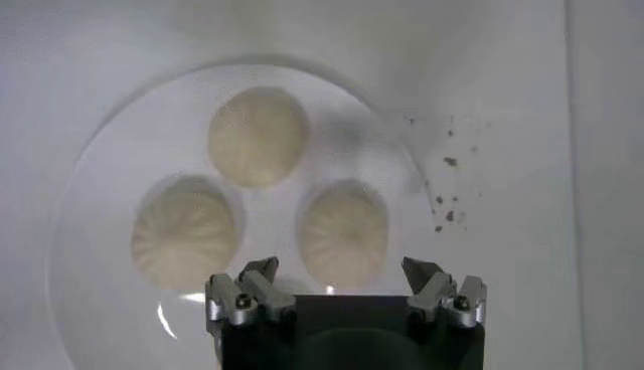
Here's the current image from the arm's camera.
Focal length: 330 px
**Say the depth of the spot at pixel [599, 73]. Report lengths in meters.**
0.360 meters or so.

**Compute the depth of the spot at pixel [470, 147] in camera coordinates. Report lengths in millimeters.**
341 millimeters.

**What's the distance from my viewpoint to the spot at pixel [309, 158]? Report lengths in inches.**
That's 12.1 inches.

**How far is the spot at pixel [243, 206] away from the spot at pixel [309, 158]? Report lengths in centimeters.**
They're about 7.4 centimeters apart.

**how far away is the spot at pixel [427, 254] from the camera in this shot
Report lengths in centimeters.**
I'd say 31.2 centimeters.

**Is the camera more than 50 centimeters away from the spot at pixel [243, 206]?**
nope

